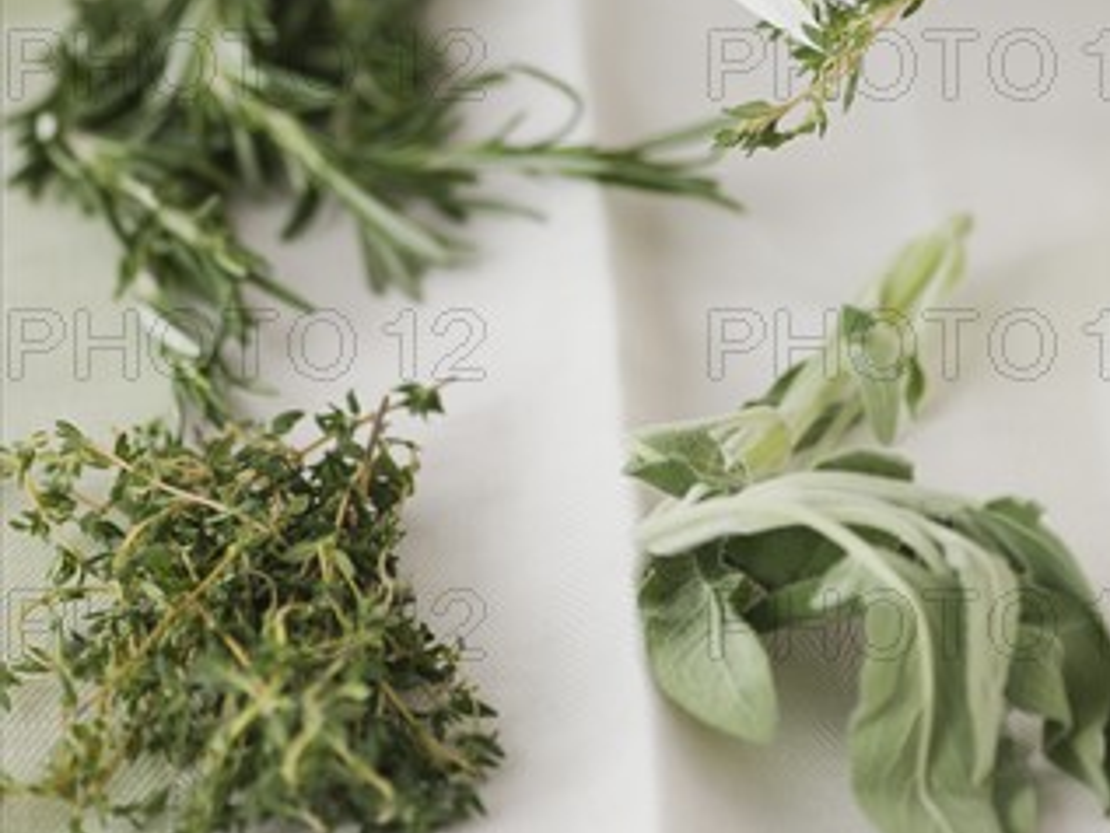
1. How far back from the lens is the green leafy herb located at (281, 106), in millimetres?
About 926 millimetres.
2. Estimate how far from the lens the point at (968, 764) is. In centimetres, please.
Around 74.3 centimetres.
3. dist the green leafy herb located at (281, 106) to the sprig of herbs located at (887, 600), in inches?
roughly 9.6 inches
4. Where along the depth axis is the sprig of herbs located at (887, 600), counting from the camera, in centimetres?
74.0 centimetres, roughly.
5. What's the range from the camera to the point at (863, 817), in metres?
0.755 metres.
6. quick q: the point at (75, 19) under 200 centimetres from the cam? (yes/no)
yes
